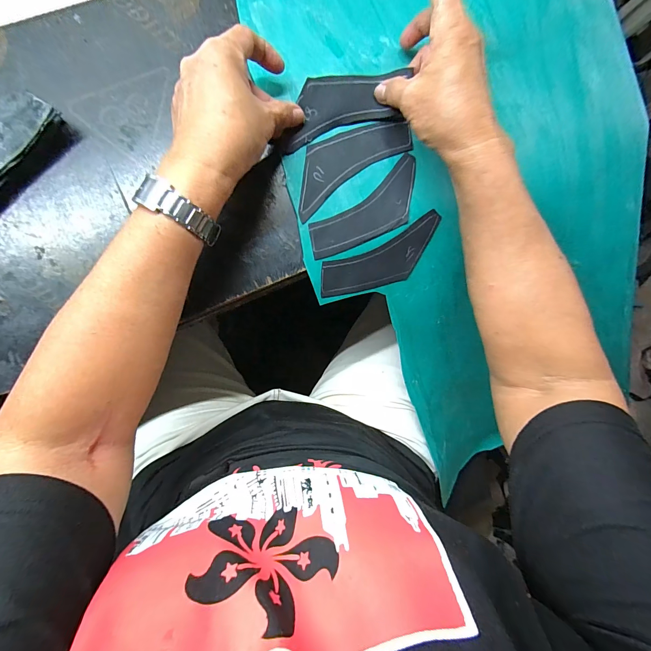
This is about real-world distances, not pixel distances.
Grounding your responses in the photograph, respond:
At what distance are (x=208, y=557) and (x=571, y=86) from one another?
532 mm

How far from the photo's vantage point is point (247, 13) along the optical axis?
0.946ft

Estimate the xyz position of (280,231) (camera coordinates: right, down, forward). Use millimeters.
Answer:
(-43, -89, 304)

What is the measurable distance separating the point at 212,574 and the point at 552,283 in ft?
0.987

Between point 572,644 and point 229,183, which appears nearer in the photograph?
point 572,644

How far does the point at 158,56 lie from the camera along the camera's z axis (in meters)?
0.280

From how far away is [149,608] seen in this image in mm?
160

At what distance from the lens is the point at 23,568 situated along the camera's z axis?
0.508ft

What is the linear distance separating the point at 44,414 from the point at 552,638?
28.5cm

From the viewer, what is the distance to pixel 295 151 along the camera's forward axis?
0.985 ft

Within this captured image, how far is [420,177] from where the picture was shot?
31.6 centimetres

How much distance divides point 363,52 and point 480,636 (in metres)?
0.436

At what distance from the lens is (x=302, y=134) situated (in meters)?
0.297

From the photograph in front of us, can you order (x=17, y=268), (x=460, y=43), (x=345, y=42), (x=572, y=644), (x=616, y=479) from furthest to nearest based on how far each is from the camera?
(x=345, y=42), (x=17, y=268), (x=460, y=43), (x=616, y=479), (x=572, y=644)

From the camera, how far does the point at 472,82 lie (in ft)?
0.765

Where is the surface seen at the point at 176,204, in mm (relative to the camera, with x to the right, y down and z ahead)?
(-97, -79, 209)

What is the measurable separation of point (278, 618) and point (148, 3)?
1.519ft

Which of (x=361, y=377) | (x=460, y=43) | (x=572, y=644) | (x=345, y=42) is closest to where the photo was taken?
(x=572, y=644)

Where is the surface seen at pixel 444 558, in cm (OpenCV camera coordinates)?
(6.7, 13.1, 17.9)

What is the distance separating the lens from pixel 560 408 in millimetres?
236

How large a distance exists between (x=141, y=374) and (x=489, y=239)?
283 millimetres

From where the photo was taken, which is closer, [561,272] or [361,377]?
[561,272]

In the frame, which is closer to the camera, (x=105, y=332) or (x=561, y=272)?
(x=105, y=332)
